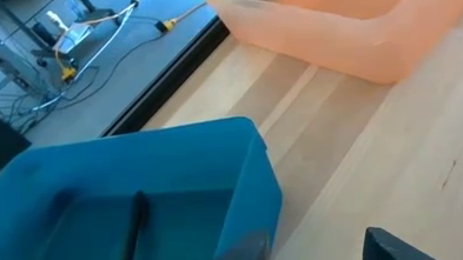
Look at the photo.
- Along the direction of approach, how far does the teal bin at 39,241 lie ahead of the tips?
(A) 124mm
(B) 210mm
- (B)
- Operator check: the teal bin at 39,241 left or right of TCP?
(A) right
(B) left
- (B)
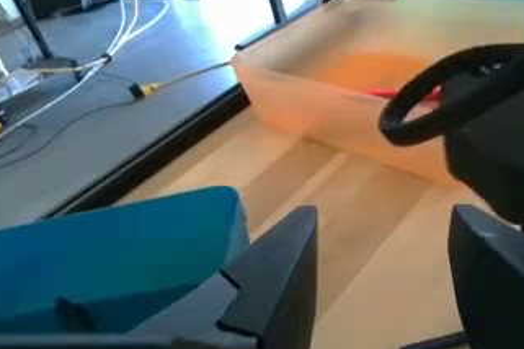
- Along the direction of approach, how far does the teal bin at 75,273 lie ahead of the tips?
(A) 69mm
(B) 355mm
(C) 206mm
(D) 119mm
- (C)
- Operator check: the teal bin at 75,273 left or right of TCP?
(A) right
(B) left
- (B)
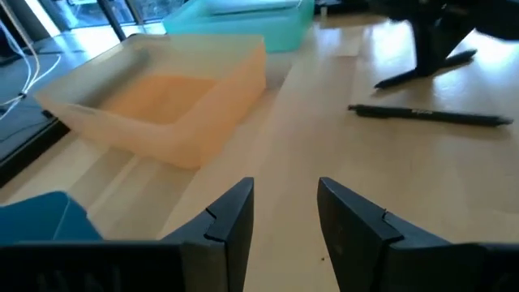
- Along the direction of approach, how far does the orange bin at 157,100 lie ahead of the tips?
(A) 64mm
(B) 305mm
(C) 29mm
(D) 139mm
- (B)
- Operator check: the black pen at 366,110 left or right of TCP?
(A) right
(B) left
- (A)
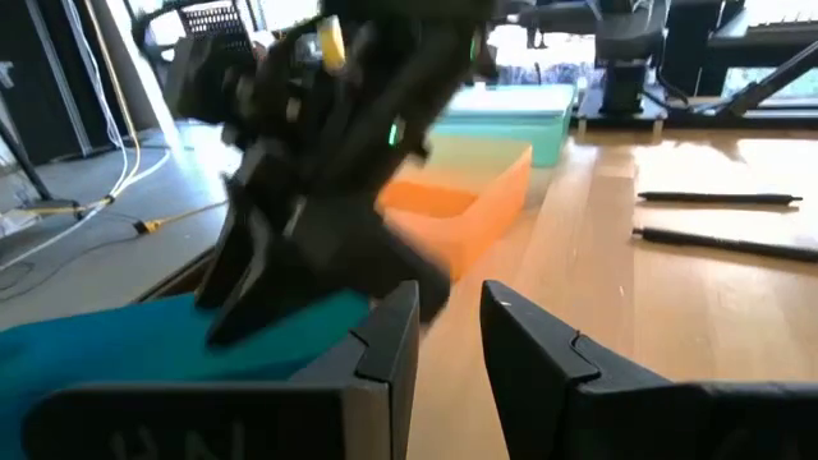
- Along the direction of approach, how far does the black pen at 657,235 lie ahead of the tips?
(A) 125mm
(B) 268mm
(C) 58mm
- (B)
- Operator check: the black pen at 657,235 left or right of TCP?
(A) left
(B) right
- (B)
